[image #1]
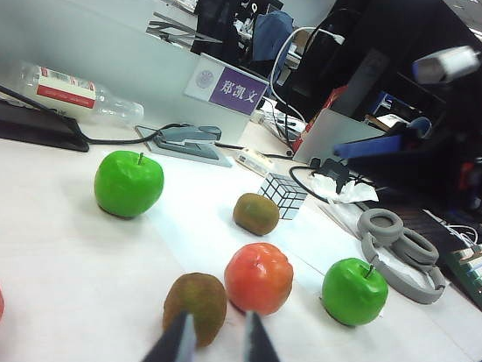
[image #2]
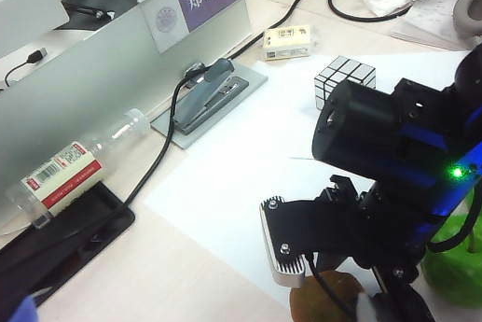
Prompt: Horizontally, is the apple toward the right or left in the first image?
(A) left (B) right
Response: B

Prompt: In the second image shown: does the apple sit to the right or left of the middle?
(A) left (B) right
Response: B

